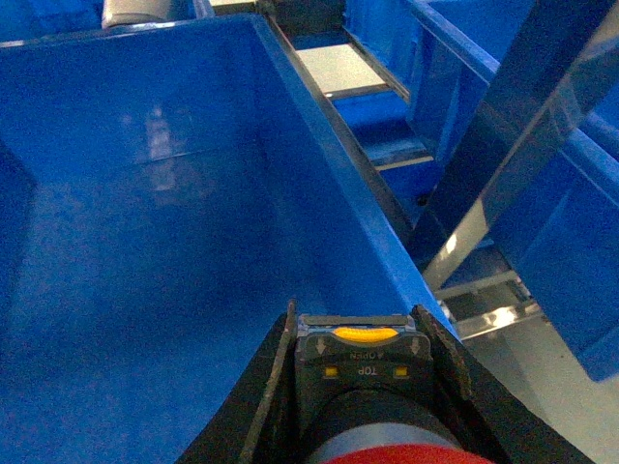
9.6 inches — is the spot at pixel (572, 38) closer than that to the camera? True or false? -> true
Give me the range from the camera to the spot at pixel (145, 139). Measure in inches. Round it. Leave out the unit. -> 20
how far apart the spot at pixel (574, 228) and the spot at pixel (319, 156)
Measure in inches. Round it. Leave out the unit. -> 9
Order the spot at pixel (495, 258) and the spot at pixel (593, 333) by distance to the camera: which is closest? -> spot at pixel (593, 333)
